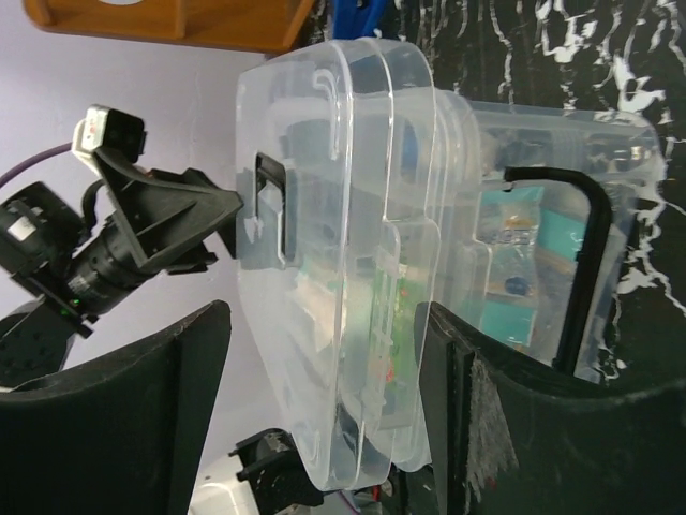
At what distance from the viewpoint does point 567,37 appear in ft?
0.737

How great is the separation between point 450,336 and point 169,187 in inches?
9.76

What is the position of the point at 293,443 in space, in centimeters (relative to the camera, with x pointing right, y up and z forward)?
(-5.8, -20.8, 48.1)

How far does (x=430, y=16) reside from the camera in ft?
1.062

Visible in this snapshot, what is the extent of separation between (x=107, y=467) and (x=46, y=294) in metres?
0.338

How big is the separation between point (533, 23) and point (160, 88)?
0.627 meters

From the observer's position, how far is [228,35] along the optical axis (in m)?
0.527

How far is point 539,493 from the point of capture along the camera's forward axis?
66mm

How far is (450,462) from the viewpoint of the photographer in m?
0.104

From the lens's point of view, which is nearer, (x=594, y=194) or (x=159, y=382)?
(x=159, y=382)

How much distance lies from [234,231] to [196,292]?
396mm

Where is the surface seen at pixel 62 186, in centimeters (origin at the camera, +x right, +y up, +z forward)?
(-43.2, 11.6, 64.1)

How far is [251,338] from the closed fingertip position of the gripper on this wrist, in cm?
65.9

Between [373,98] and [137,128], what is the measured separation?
0.313m

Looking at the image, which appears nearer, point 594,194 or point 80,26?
point 594,194

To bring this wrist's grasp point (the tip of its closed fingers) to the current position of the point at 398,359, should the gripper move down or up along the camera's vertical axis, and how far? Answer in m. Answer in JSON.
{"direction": "down", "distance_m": 0.021}

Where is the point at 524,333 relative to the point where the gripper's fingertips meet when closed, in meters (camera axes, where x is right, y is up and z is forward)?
(0.102, -0.020, 0.069)

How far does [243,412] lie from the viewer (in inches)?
30.63

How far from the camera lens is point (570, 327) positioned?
16.9 centimetres

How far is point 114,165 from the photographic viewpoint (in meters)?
0.300

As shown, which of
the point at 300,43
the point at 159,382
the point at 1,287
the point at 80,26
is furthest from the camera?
the point at 1,287

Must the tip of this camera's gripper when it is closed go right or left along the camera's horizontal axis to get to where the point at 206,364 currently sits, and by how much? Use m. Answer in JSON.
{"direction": "left", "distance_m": 0.031}

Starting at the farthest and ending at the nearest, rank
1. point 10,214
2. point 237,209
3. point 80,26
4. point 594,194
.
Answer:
point 80,26 → point 10,214 → point 237,209 → point 594,194

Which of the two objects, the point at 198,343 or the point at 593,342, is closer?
the point at 198,343

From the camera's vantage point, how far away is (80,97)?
2.119ft

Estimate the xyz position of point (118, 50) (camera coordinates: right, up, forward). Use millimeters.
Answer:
(-359, 335, 664)

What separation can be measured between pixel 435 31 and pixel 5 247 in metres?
0.376
